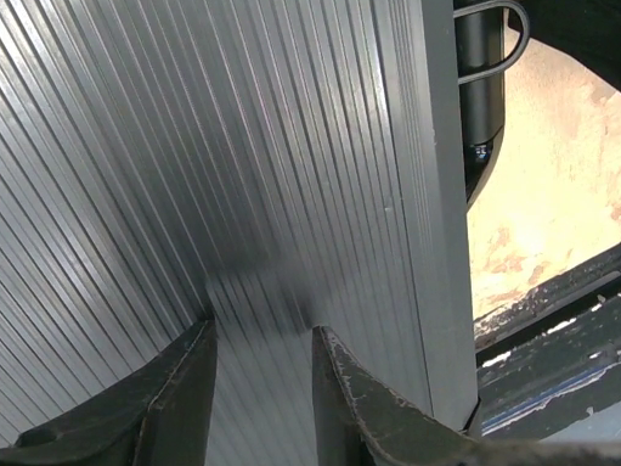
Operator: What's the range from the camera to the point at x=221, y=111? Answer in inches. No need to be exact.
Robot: around 5 inches
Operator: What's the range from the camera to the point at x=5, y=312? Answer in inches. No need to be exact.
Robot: around 5 inches
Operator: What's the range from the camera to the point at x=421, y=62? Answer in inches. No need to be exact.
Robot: around 5 inches
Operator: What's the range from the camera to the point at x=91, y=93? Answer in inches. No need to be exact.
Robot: around 4 inches
